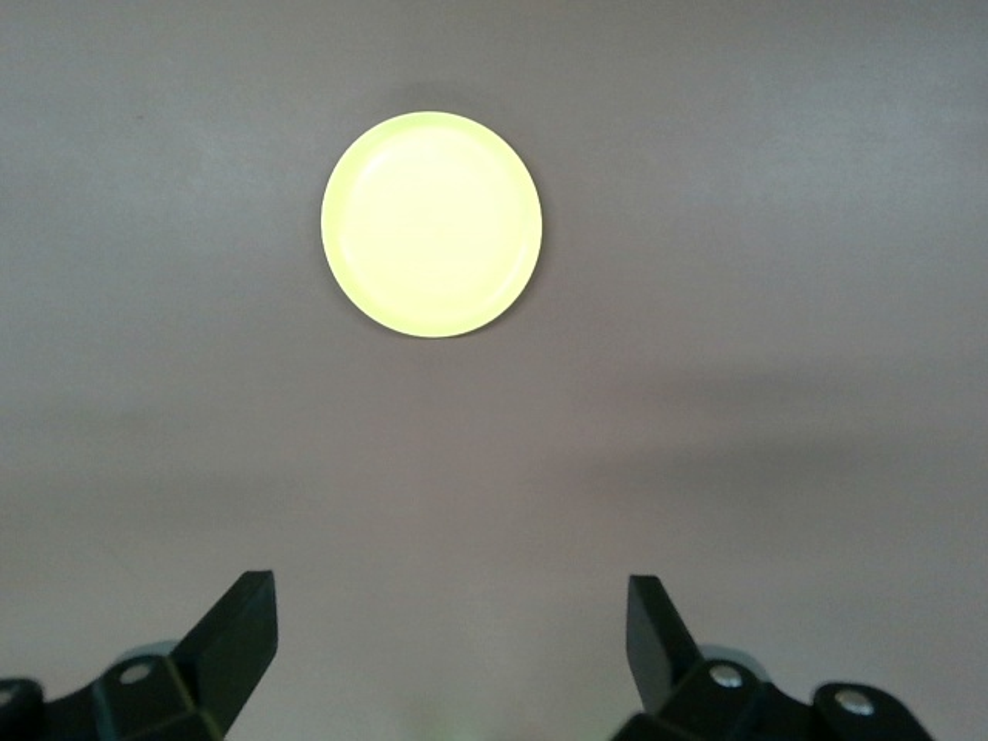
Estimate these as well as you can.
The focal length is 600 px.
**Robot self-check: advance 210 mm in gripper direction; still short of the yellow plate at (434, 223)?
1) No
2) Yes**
2

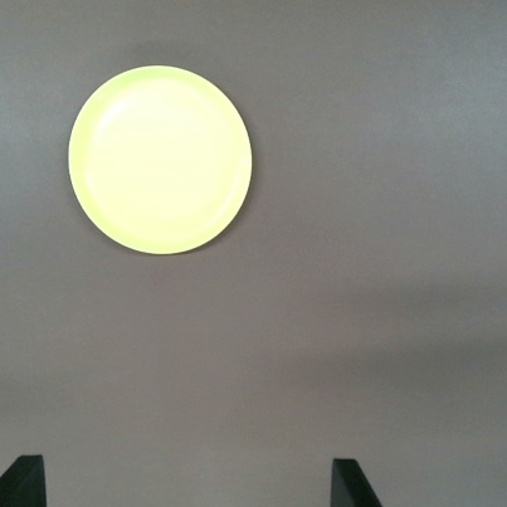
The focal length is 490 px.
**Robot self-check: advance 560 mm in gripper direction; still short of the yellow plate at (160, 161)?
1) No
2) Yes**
1

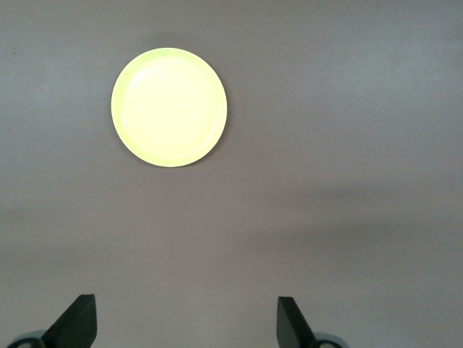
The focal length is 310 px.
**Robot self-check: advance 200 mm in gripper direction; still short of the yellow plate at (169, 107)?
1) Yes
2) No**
1

